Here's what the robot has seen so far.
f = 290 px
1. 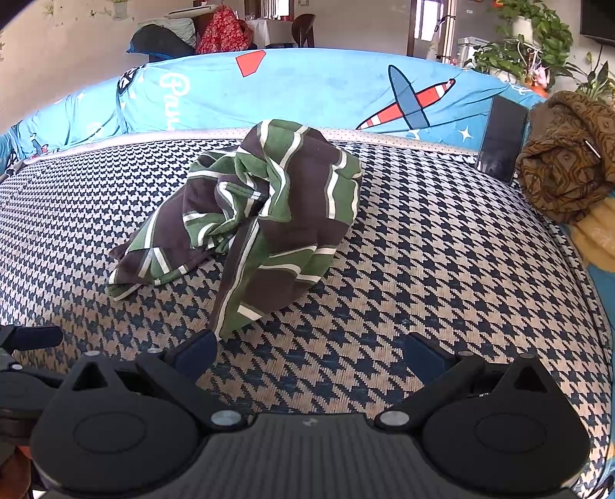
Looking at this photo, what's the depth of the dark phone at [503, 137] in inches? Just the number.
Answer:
15.2
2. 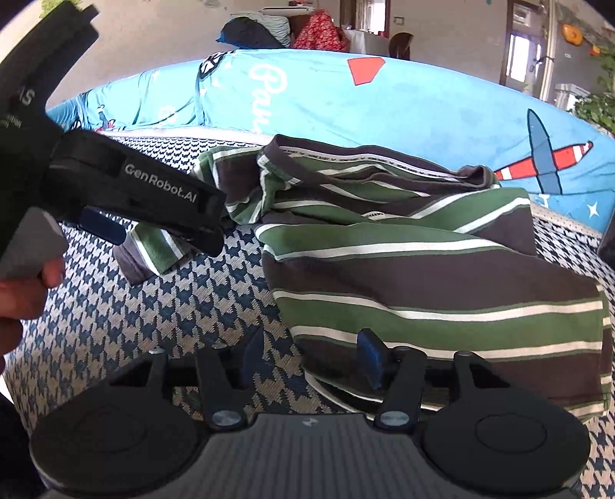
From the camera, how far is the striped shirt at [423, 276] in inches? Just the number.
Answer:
7.2
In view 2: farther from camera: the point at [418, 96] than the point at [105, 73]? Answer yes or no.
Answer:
No
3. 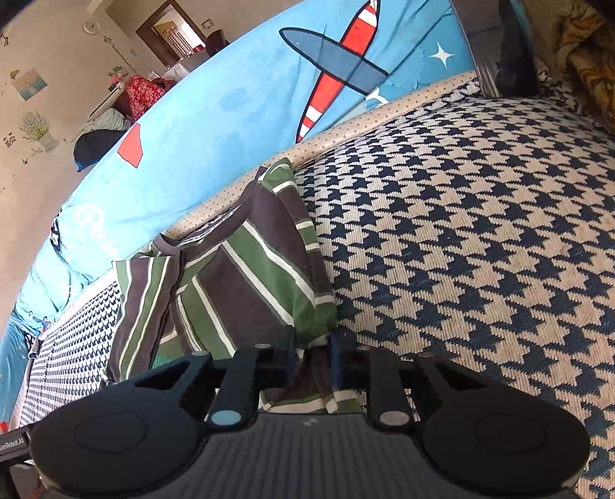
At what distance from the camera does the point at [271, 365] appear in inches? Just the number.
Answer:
3.5
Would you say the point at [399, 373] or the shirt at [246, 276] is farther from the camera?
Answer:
shirt at [246, 276]
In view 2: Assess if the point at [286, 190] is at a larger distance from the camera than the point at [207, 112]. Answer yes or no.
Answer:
No
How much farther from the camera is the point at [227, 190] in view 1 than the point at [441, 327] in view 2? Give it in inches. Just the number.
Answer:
2.8
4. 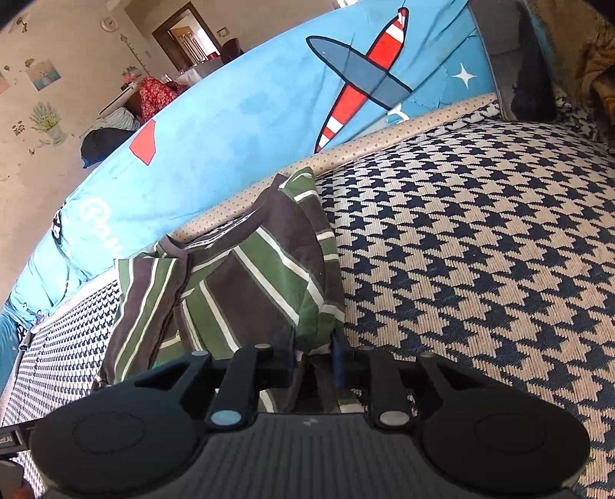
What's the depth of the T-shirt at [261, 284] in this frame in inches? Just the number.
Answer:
8.8
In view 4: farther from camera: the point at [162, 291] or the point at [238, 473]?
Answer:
point at [162, 291]
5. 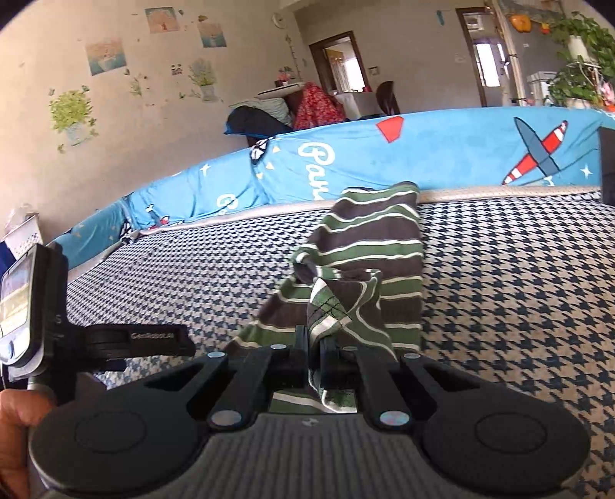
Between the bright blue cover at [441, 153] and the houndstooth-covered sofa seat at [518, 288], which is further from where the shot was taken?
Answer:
bright blue cover
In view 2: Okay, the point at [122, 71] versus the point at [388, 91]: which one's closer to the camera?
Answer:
point at [388, 91]
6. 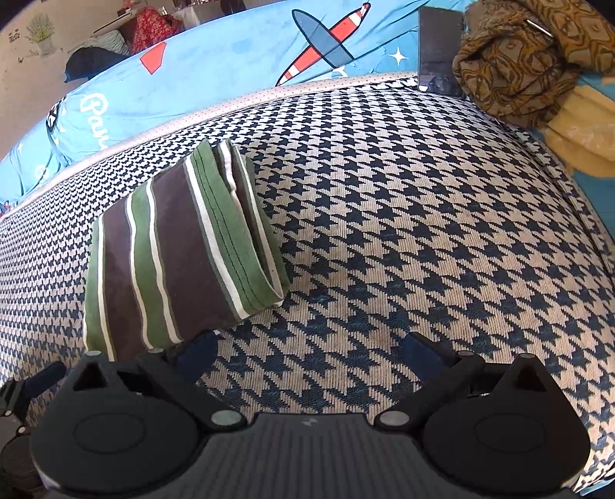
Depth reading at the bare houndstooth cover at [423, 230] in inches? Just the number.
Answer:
7.8
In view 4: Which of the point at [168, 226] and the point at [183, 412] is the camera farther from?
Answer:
point at [168, 226]
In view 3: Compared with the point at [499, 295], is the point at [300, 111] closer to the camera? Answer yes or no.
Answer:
No
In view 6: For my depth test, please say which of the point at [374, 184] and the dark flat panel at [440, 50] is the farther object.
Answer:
dark flat panel at [440, 50]
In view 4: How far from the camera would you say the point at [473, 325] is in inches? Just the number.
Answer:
5.2
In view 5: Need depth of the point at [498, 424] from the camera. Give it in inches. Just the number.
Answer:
1.8
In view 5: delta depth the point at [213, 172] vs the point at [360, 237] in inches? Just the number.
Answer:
14.1
